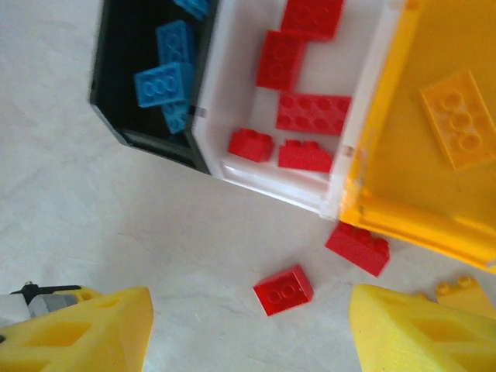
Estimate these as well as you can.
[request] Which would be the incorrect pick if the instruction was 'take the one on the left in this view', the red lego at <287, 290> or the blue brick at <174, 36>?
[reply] the red lego
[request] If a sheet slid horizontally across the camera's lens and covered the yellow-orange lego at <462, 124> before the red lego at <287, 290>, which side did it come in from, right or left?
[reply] right
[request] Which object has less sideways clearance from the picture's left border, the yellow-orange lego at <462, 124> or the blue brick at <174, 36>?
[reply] the blue brick
